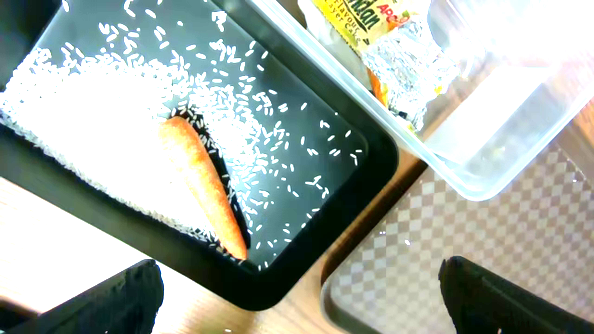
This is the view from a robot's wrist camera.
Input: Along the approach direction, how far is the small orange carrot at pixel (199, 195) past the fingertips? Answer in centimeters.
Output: 13.3 centimetres.
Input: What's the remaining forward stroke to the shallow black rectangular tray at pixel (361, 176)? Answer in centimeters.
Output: Around 17.1 centimetres to go.
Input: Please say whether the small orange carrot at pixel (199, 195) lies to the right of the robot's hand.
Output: No.
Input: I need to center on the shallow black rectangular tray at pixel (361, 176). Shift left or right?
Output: For the shallow black rectangular tray at pixel (361, 176), it's right.
